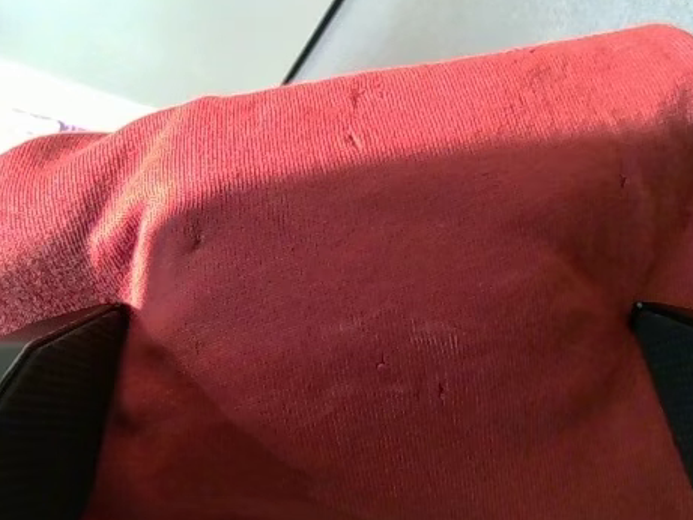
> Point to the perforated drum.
No perforated drum in this image
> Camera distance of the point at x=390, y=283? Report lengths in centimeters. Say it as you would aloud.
Ten centimetres
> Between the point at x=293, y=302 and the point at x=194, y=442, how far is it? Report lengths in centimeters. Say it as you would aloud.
Three centimetres
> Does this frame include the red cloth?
Yes
